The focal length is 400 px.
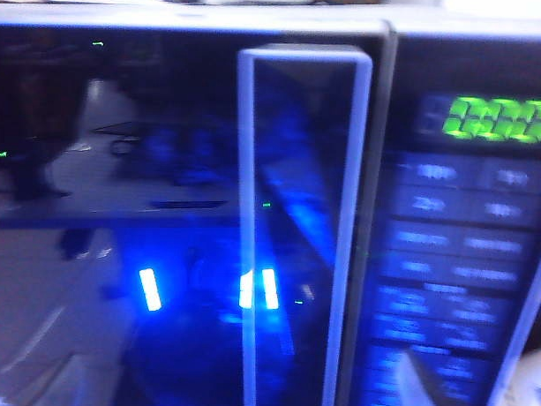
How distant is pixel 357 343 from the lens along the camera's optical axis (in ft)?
0.667

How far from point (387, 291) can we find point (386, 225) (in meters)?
0.035

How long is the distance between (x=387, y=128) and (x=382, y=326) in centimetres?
9.9

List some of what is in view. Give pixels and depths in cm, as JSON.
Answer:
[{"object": "handle", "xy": [342, 228], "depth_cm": 14.0}, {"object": "green display", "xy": [493, 120], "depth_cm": 14.6}]

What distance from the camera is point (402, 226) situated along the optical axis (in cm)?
17.2

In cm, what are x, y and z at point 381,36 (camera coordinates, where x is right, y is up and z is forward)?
(3.9, 5.9, 14.1)

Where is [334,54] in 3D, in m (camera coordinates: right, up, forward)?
(0.018, 0.043, 0.116)

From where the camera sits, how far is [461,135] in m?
0.151

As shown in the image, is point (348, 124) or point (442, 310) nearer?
point (348, 124)

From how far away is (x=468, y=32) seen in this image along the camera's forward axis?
136 millimetres

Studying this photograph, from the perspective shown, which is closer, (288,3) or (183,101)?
(183,101)

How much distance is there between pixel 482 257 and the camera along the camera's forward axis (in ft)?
0.560

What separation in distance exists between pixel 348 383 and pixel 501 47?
0.570 feet

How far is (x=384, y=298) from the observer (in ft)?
0.622

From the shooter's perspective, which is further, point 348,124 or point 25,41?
point 25,41

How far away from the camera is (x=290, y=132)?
127mm

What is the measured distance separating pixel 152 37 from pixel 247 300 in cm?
11.0

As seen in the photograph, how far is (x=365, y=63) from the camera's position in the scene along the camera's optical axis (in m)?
0.115
